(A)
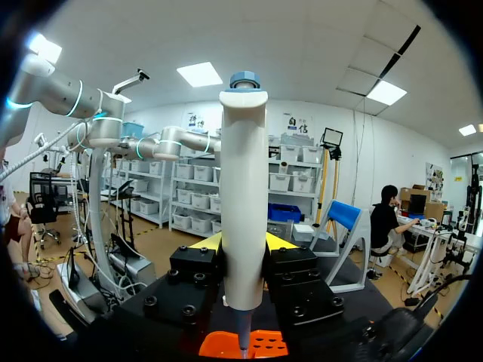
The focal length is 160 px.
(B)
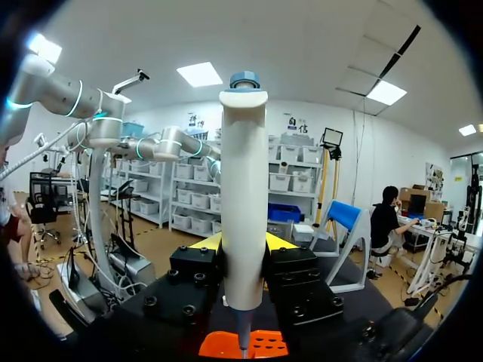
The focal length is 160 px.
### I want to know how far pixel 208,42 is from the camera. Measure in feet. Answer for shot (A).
Approx. 4.5 feet

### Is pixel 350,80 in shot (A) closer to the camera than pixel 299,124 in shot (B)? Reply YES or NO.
YES

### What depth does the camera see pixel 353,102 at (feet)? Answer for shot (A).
Approx. 7.1 feet

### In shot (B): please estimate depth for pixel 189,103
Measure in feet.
Approx. 10.2 feet

